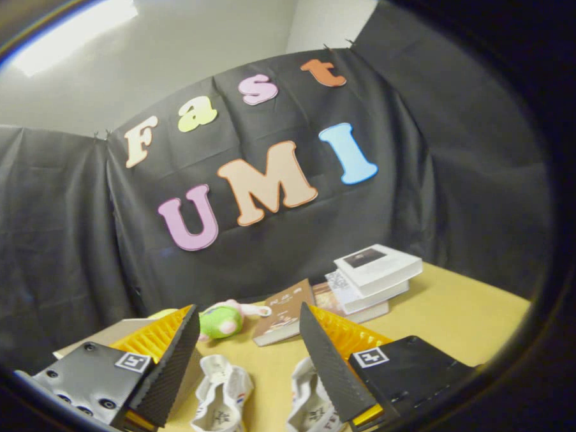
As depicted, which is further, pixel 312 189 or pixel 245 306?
pixel 312 189

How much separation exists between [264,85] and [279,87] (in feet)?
0.274

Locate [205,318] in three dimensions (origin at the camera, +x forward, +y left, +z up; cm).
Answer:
(48.3, 22.0, -32.9)

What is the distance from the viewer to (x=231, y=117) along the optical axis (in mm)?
922

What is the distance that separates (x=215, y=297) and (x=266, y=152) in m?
0.827

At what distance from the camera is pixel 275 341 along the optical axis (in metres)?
0.416

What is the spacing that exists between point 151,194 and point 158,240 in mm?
294

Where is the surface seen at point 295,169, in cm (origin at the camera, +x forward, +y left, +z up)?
(89.0, -3.8, 23.1)

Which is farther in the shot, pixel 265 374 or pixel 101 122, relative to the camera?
pixel 101 122

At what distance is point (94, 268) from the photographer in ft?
2.156

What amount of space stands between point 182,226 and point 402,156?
44.47 inches

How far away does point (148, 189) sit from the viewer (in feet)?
3.131

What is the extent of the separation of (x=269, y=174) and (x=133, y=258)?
34.40 inches

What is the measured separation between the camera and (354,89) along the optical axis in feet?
2.778

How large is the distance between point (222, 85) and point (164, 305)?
1456 mm

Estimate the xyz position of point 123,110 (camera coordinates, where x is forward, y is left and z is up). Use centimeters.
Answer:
(89.6, 104.1, 86.0)

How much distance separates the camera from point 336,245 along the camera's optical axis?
0.879 meters

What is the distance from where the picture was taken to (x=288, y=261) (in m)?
0.908

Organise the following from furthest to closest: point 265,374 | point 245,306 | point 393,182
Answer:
point 393,182 > point 245,306 > point 265,374

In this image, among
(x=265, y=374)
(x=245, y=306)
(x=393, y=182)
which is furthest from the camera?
(x=393, y=182)

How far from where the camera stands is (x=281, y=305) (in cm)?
55.3

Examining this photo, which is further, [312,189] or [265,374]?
[312,189]

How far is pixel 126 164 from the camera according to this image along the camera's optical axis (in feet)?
3.172
